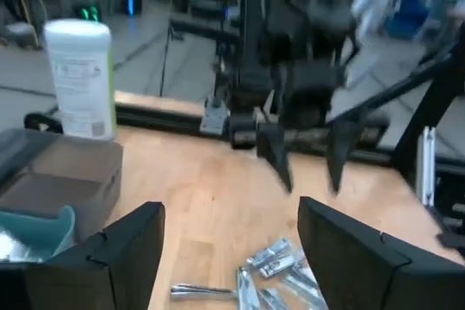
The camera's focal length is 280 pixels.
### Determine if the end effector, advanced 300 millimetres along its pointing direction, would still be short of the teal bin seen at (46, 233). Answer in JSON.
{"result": false}

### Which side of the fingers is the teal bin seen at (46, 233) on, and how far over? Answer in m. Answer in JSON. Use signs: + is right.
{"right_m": -0.199}

